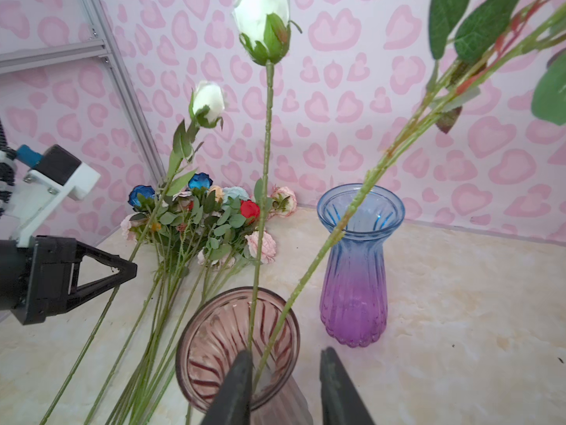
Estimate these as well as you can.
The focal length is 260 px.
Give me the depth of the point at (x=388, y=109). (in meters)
0.535
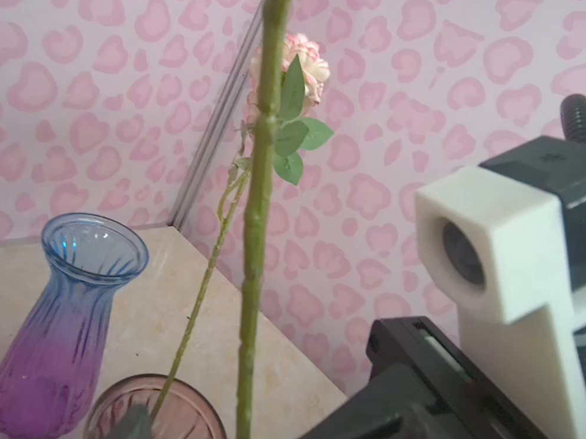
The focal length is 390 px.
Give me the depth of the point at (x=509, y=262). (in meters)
0.096
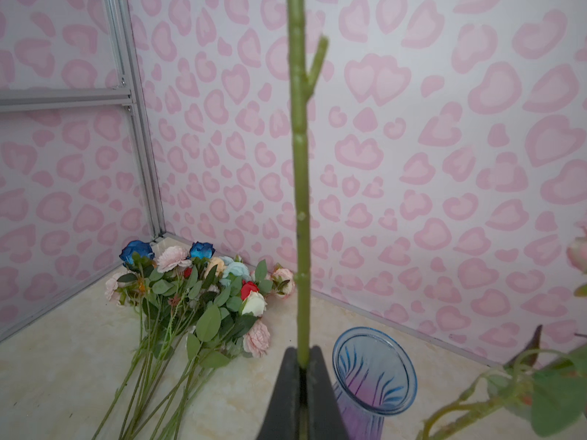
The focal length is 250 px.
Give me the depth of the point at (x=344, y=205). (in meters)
0.575
